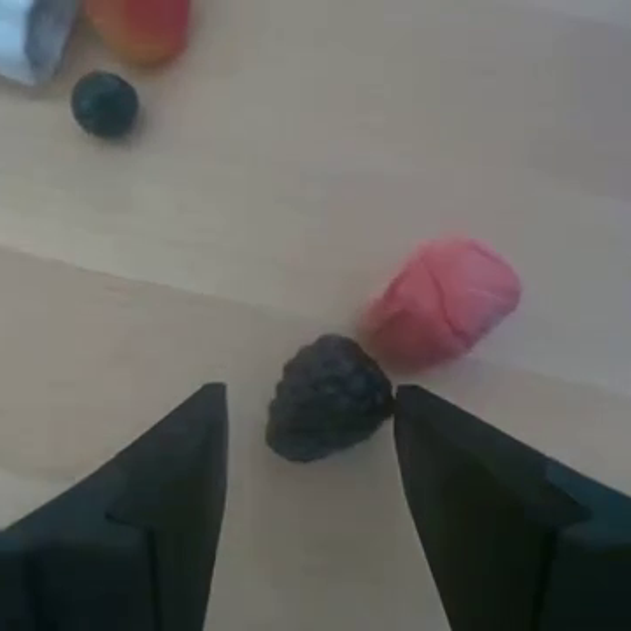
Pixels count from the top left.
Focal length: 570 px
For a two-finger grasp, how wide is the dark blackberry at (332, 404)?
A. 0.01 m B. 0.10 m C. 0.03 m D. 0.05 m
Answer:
C. 0.03 m
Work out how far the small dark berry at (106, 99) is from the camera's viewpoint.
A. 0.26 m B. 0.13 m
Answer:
B. 0.13 m
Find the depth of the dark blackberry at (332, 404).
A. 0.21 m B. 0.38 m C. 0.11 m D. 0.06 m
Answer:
C. 0.11 m
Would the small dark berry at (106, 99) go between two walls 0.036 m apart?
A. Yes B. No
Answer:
A. Yes
